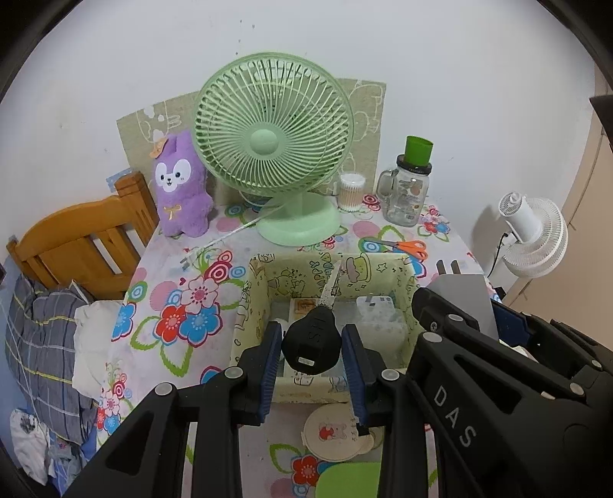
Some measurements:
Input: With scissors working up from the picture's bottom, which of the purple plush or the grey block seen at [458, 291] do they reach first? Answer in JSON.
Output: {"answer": "the grey block"}
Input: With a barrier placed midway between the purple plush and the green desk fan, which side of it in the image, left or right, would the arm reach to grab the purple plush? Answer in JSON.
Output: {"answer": "left"}
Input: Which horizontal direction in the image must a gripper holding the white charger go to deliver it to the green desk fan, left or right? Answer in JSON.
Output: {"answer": "left"}
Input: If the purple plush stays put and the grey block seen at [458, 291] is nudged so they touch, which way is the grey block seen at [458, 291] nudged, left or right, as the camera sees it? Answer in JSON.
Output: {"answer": "left"}
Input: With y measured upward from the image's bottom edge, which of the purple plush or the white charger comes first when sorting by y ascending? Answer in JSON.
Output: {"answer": "the white charger"}
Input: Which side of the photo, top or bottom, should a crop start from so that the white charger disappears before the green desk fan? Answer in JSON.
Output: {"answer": "bottom"}
